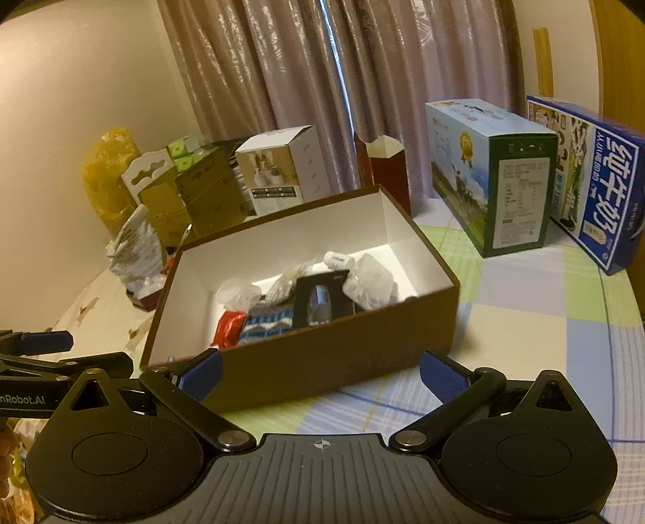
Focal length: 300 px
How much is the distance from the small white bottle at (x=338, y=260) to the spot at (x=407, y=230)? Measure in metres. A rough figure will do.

Somewhere around 0.14 metres.

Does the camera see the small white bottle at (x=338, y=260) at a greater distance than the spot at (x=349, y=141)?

No

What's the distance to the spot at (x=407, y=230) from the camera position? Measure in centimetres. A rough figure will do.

That's 38 centimetres.

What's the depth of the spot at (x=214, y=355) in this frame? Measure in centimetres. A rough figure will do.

Somewhere near 11 centimetres.

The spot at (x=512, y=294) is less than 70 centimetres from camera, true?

Yes

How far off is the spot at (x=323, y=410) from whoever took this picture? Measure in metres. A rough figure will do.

Somewhere near 0.33 metres.

